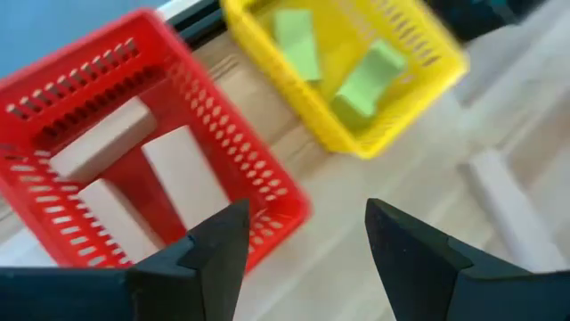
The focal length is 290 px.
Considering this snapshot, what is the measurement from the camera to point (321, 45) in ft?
0.794

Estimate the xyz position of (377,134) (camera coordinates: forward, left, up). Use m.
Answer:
(0.194, -0.060, 0.019)

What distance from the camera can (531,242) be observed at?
240mm

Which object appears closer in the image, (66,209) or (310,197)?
(66,209)

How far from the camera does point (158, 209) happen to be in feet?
0.645

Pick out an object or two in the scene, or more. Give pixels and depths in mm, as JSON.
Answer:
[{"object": "red bin", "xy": [134, 160], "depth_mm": 199}]

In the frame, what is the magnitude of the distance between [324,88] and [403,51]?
0.069 metres

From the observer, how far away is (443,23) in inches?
10.86

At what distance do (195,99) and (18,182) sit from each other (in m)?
0.103

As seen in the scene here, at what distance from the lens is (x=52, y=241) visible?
13.5 centimetres

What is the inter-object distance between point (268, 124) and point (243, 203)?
0.133 m

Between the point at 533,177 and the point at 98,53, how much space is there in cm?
36.3

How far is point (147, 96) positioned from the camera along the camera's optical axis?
20.7 centimetres

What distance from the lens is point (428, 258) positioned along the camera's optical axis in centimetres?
6.9

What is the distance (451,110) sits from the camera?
0.261 meters

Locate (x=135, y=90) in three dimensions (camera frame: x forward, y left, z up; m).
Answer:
(0.204, 0.108, 0.052)

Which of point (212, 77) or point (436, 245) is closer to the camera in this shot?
point (436, 245)

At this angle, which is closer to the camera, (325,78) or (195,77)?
(195,77)
